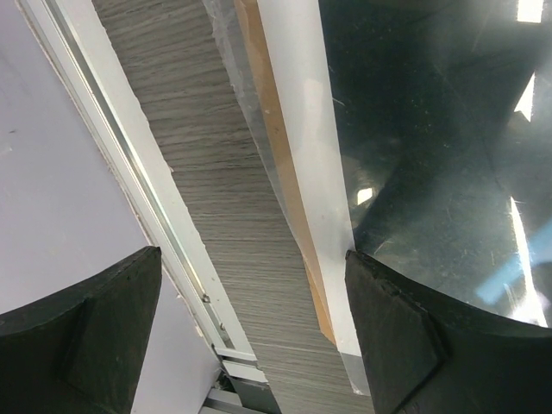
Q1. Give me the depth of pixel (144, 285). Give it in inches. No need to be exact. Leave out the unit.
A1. 5

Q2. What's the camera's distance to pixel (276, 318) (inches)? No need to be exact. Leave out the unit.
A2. 8

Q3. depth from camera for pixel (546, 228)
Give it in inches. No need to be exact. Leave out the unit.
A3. 5

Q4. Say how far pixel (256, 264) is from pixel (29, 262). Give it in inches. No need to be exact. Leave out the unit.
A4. 5

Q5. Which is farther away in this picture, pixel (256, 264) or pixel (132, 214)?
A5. pixel (132, 214)

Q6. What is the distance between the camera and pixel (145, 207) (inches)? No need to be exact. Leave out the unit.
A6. 8

